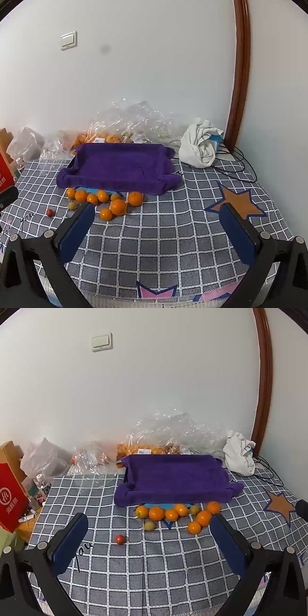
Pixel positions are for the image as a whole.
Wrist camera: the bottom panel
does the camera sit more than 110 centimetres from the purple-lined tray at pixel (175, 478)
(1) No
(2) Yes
1
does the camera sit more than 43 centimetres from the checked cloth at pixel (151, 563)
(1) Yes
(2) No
2
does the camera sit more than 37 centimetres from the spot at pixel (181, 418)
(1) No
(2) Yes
2
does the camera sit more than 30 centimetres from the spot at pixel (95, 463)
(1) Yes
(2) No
1
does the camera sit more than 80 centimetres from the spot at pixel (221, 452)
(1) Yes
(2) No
2
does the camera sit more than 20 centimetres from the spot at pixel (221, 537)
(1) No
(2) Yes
1
